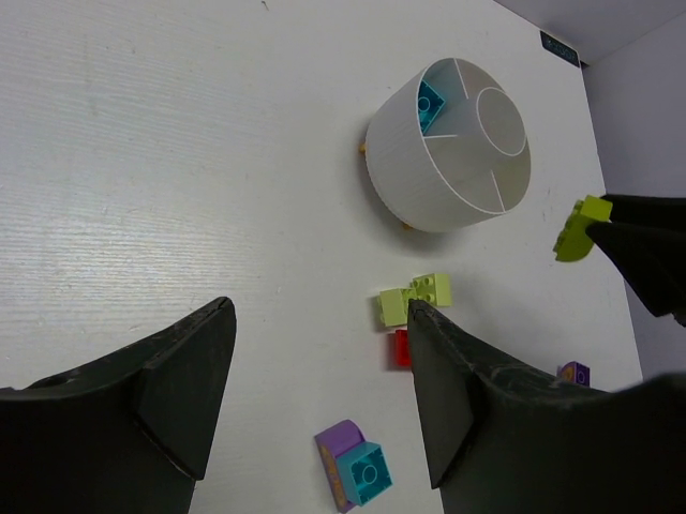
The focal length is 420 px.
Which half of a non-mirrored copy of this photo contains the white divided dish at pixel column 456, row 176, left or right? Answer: Right.
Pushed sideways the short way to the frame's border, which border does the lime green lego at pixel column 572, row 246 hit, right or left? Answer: Right.
